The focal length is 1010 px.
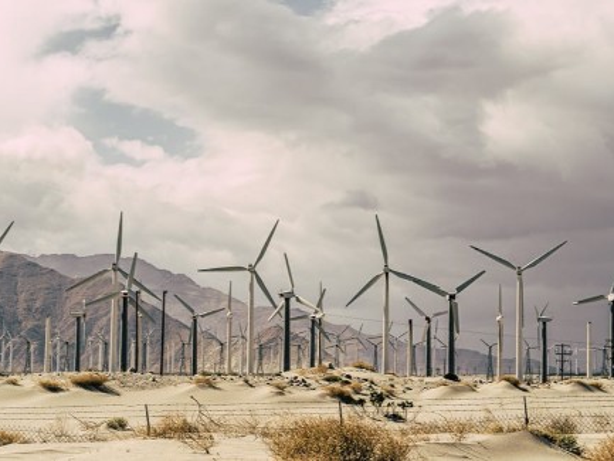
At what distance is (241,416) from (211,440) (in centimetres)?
2880

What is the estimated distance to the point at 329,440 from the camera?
2943cm

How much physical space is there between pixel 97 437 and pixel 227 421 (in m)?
14.7

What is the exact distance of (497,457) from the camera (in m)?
35.3

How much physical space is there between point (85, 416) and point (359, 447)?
3970 centimetres

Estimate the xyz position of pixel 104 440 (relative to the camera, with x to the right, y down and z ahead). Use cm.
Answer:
(-805, 834, 4029)

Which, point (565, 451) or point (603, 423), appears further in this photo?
point (603, 423)

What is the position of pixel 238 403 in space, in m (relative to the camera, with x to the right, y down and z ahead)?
(-5.12, 13.04, 76.31)

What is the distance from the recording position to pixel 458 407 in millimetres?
77489

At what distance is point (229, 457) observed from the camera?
31.0 meters

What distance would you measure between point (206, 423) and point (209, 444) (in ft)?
51.2

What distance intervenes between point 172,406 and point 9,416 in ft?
38.6

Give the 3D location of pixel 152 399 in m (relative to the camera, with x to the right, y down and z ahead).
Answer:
(-11.93, 13.05, 78.33)

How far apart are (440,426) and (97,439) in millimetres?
17751

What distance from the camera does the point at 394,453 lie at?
30204mm

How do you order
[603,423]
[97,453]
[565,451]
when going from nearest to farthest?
[97,453]
[565,451]
[603,423]

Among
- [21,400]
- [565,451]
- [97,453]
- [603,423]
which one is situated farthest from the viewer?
[21,400]

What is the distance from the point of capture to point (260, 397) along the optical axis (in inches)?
3100

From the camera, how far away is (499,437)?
123ft

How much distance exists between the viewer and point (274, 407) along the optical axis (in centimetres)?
7284

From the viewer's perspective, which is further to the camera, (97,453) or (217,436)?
(217,436)

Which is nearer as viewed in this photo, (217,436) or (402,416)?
(217,436)

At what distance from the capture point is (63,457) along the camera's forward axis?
3126 centimetres
